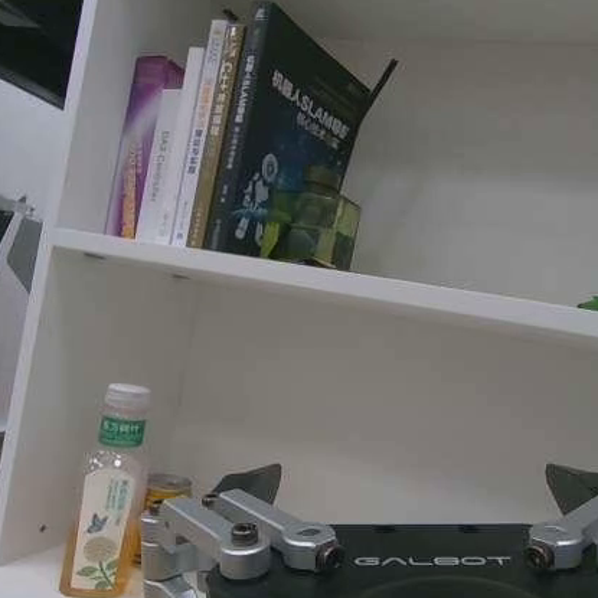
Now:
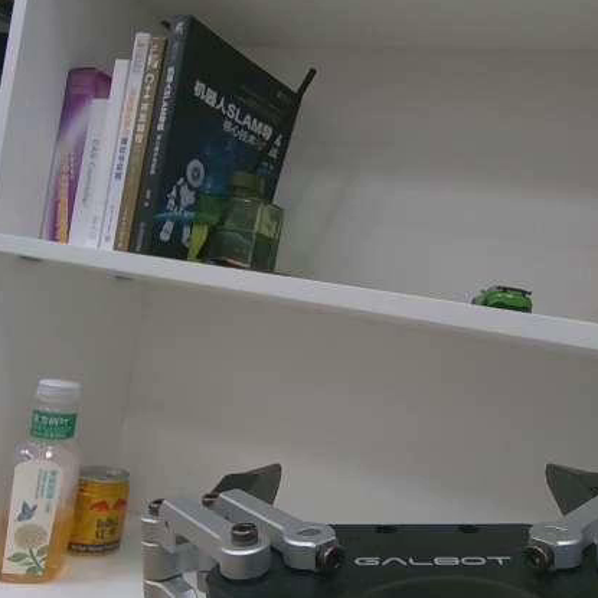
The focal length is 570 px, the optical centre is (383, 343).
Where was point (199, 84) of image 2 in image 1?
[277, 74]
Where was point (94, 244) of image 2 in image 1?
[165, 241]
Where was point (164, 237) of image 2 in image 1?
[240, 234]
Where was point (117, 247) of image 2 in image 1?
[190, 244]
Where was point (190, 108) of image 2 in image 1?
[268, 100]
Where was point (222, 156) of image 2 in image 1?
[295, 150]
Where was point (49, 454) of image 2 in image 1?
[118, 463]
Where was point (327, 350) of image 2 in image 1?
[397, 355]
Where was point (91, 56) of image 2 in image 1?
[157, 45]
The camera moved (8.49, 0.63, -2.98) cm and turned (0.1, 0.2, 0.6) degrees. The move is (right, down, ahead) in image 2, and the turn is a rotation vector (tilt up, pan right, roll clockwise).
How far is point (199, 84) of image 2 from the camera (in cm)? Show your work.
Same point in image 1: (277, 74)
Lens distortion: small
Without the rotation = (277, 74) rotated by (-0.1, -0.2, -0.6) degrees = (272, 76)
Shift in x = 272 − 199 = 73 px
Pixels from centre = 272 − 383 = -111 px
Depth = (focal length × move right − pixels from centre × move ahead) / shift = (570 × 8.49 − (-111) × (-2.98)) / 73 = (4839.3 − 330.78) / 73 = 4508.52 / 73 = 61.8 cm
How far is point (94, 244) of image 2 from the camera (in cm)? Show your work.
Same point in image 1: (165, 241)
Lens distortion: small
Without the rotation = (165, 241) rotated by (-0.1, -0.2, -0.6) degrees = (162, 244)
Shift in x = 162 − 94 = 68 px
Pixels from centre = 162 − 383 = -221 px
Depth = (focal length × move right − pixels from centre × move ahead) / shift = (570 × 8.49 − (-221) × (-2.98)) / 68 = (4839.3 − 658.58) / 68 = 4180.72 / 68 = 61.5 cm
